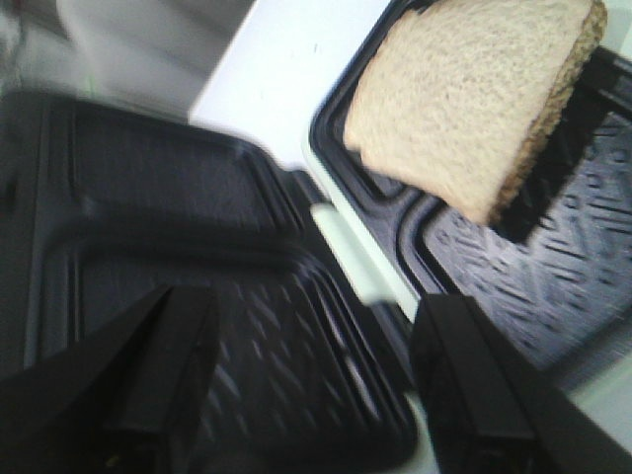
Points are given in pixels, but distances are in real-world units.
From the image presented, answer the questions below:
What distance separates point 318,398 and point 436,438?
96 millimetres

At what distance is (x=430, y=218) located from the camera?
256mm

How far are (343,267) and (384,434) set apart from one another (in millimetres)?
93

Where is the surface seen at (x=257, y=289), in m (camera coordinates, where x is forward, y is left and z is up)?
(0.217, 0.027, -0.034)

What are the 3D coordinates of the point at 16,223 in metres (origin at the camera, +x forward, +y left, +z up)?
(0.182, 0.112, -0.003)

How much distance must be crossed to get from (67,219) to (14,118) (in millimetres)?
75

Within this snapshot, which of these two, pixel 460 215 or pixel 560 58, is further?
pixel 460 215

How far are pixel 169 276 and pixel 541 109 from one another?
170 mm

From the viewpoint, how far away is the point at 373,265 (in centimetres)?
26.4

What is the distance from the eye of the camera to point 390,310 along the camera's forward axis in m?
0.243

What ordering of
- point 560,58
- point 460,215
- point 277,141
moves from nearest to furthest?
point 560,58 < point 460,215 < point 277,141

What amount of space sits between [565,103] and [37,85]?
0.263 meters

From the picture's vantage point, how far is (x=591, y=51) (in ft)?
0.693

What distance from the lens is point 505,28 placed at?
237mm

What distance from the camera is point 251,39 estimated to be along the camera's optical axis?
627 millimetres

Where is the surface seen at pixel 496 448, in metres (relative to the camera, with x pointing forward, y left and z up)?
(0.072, -0.026, -0.034)

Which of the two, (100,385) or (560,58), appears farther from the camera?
(560,58)

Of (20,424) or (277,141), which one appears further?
(277,141)

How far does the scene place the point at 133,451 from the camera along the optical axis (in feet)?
0.245

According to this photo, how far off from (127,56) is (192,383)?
46.15 inches

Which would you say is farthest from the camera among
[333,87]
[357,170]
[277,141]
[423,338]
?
[277,141]

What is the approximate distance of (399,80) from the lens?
279 mm

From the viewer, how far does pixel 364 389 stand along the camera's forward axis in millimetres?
195
